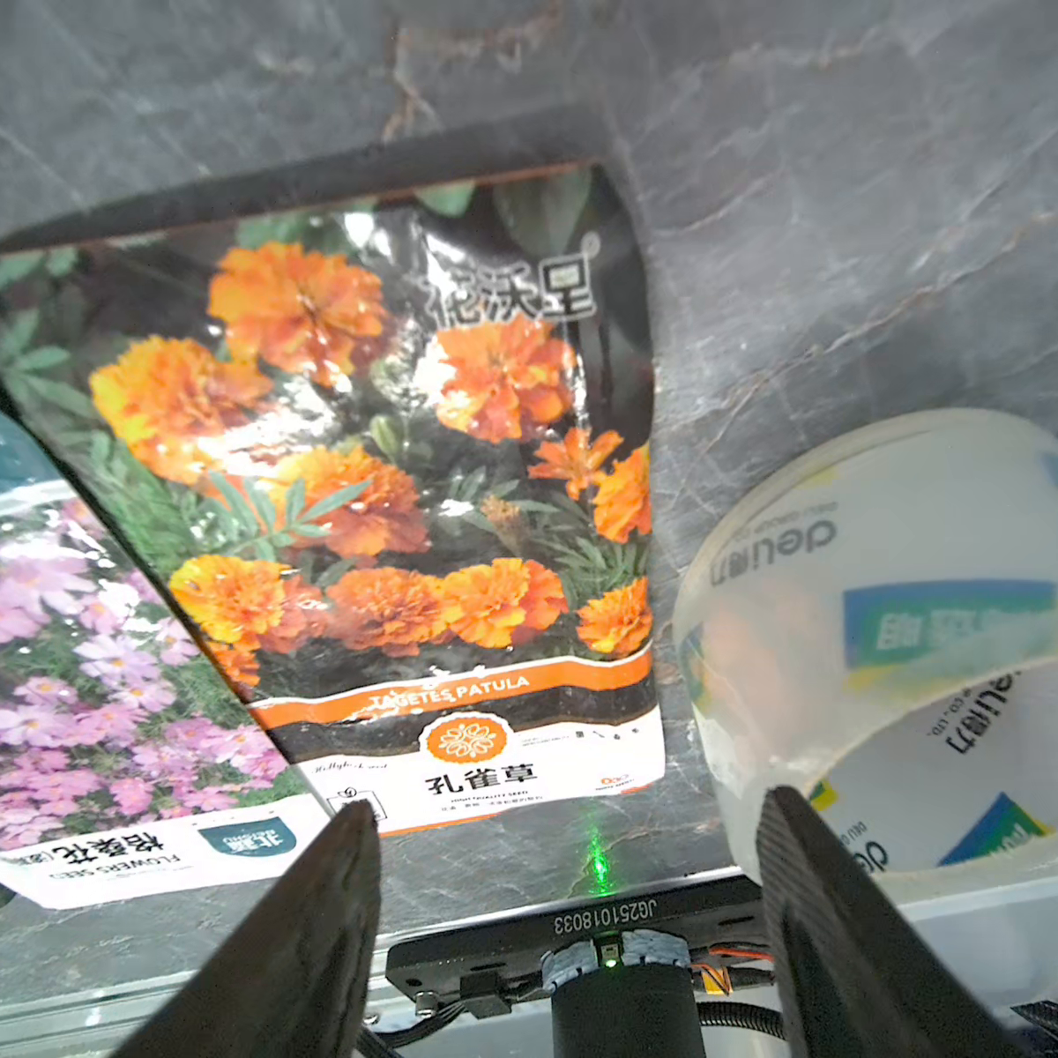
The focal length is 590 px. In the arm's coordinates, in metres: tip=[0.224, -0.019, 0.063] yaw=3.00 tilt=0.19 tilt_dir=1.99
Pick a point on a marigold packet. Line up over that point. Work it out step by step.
Marigold packet: at (346, 398)
Going straight down, the gripper lands at: (545, 607)
Offset right in the image ≈ -0.034 m
Offset up in the image ≈ 0.052 m
Image right, in the arm's axes = (cos(yaw), sin(yaw)) = (cos(3.00), sin(3.00)) = (-0.990, 0.141)
Image up, in the arm's axes = (-sin(yaw), cos(yaw)) = (-0.141, -0.990)
Move = offset right * image right + offset up * image up = -0.034 * (-0.990, 0.141) + 0.052 * (-0.141, -0.990) = (0.026, -0.056) m
New position = tip + move = (0.224, -0.019) + (0.026, -0.056) = (0.250, -0.075) m
Distance to move = sqrt(0.026^2 + (-0.056)^2) = 0.062 m
Lined up to begin with (within 0.02 m)? 0.062 >= 0.02, so no
